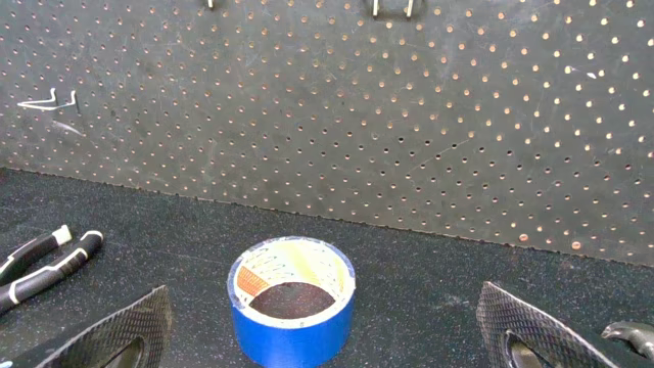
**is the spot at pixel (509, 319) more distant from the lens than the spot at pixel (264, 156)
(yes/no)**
no

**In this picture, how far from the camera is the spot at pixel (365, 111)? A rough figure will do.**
13 in

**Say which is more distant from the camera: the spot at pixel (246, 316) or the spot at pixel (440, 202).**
the spot at pixel (440, 202)

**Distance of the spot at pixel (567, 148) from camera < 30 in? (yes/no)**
yes

